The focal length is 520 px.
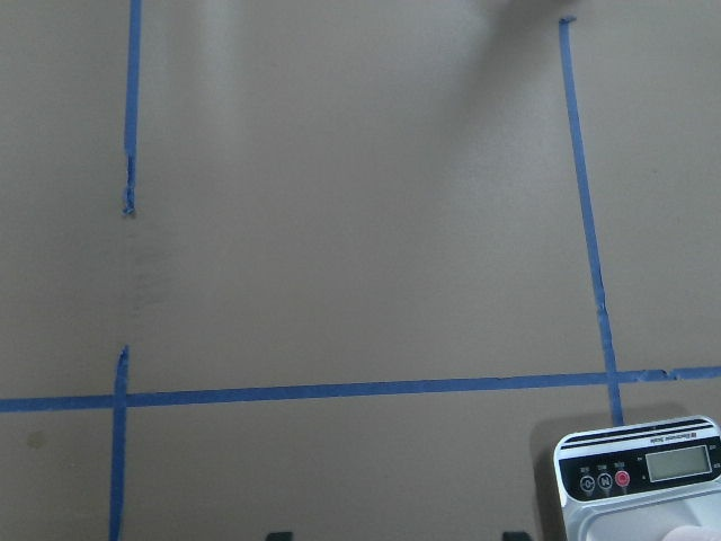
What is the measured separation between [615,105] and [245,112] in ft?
1.145

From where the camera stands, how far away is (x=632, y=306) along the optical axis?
0.463m

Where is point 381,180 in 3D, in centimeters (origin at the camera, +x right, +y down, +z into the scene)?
(1.8, -8.2, 46.2)

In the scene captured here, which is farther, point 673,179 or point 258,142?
point 673,179

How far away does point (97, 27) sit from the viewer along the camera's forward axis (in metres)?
0.462

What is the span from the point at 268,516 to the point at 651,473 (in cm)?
30.3

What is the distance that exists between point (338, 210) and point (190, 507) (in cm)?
26.2

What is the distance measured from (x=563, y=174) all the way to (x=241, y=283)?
306mm

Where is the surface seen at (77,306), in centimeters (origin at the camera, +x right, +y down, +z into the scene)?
(-22.4, 2.6, 41.4)

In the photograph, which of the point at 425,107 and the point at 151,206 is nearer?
the point at 151,206

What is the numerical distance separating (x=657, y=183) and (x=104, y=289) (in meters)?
0.497

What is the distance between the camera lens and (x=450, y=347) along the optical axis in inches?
17.28

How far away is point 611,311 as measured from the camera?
1.510 ft

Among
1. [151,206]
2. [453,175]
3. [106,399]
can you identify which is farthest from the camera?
[453,175]

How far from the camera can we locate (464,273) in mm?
453

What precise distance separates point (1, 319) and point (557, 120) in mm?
504

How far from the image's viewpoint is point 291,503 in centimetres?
40.2

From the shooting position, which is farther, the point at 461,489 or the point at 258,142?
the point at 258,142

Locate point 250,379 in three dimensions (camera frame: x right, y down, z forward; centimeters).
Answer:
(-8.8, 8.4, 41.7)

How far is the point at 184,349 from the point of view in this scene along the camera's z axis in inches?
16.37

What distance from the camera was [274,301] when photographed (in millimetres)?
431

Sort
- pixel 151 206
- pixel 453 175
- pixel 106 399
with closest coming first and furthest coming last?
pixel 106 399
pixel 151 206
pixel 453 175

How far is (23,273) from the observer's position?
1.358 ft
